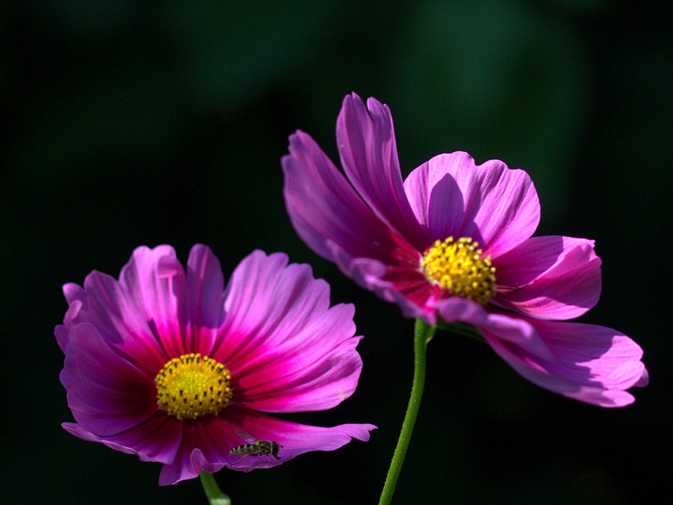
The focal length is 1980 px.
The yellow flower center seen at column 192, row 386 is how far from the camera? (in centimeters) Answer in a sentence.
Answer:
Relative to the camera, the yellow flower center seen at column 192, row 386 sits at a depth of 42.6cm.
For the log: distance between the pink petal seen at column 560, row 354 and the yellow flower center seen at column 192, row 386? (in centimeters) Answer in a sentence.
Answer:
The real-world distance between the pink petal seen at column 560, row 354 and the yellow flower center seen at column 192, row 386 is approximately 7.9cm.
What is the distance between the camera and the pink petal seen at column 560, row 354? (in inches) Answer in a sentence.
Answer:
The distance between the lens and the pink petal seen at column 560, row 354 is 16.6in.
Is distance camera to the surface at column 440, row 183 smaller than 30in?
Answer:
yes
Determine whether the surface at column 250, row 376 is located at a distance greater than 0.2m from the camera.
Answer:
yes
